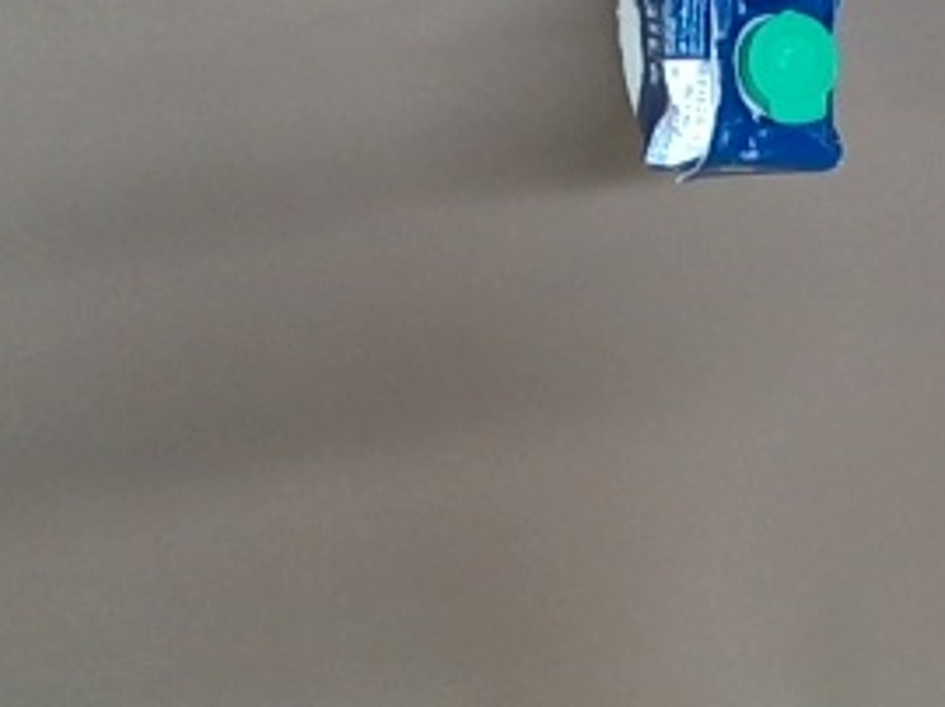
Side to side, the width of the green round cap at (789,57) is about 3 centimetres.
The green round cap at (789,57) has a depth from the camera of 43 centimetres.
